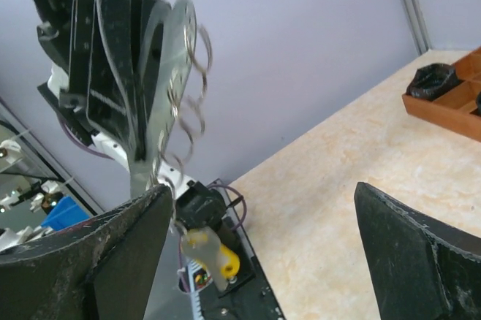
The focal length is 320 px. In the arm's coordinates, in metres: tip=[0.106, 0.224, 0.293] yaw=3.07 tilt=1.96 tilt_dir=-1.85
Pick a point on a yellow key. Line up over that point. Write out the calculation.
Yellow key: pixel (210, 256)
Spot straight below the gripper: below the image
Gap right in the image ≈ -0.211 m
Gap up in the image ≈ 0.260 m
Image right, in the arm's axes = (cos(yaw), sin(yaw)) = (cos(3.07), sin(3.07)) = (-0.997, 0.072)
Image up, in the arm's axes = (-sin(yaw), cos(yaw)) = (-0.072, -0.997)
Move = gap right × image right + gap up × image up = -0.211 × (-0.997, 0.072) + 0.260 × (-0.072, -0.997) = (0.192, -0.274) m
Target = tip + move = (0.106, 0.224) + (0.192, -0.274) = (0.298, -0.050) m
Distance to move = √(0.192² + (-0.274)²) = 0.335 m
Lined up before the move (within 0.02 m)? 0.335 ≥ 0.02, so no
